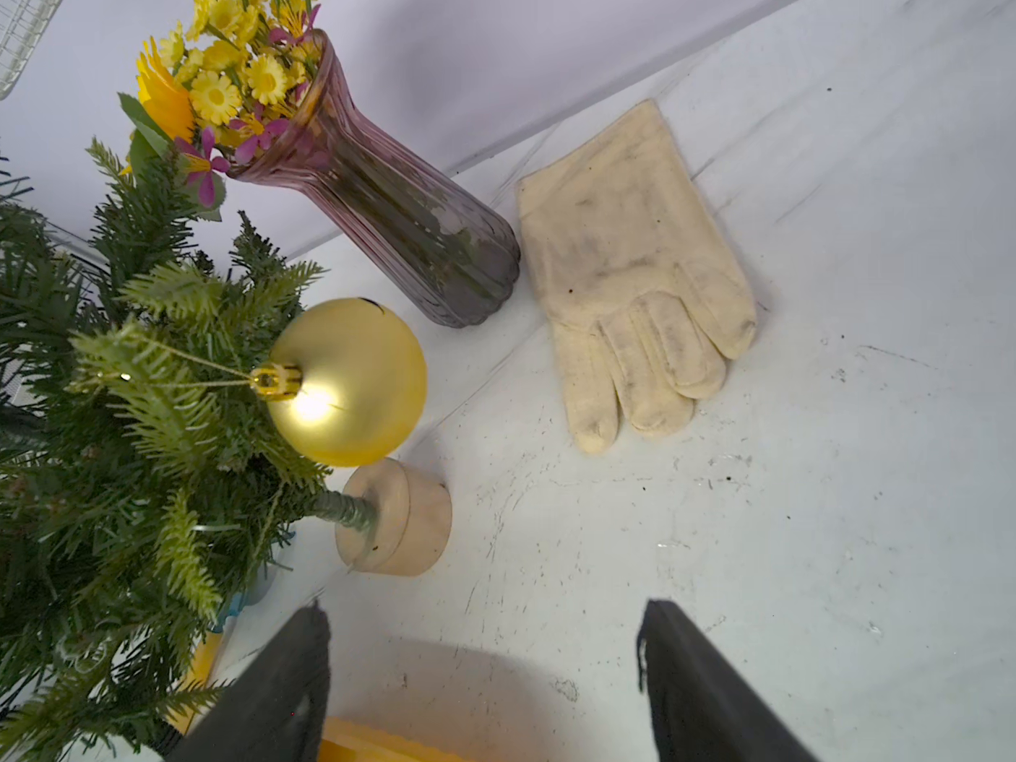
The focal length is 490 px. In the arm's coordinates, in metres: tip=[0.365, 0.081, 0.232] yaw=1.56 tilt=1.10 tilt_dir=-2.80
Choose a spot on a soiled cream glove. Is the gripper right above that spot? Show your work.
Soiled cream glove: at (639, 283)
Spot straight below the gripper: (720, 650)
Gap right in the image ≈ -0.001 m
Gap up in the image ≈ 0.208 m
Image right, in the arm's axes = (cos(yaw), sin(yaw)) = (cos(1.56), sin(1.56)) = (0.011, 1.000)
Image up, in the arm's axes = (-sin(yaw), cos(yaw)) = (-1.000, 0.011)
Move = gap right × image right + gap up × image up = -0.001 × (0.011, 1.000) + 0.208 × (-1.000, 0.011) = (-0.208, 0.001) m
Target = tip + move = (0.365, 0.081) + (-0.208, 0.001) = (0.157, 0.082) m
Distance to move = √((-0.208)² + 0.001²) = 0.208 m
Lined up (within 0.02 m)? 0.208 ≥ 0.02, so no
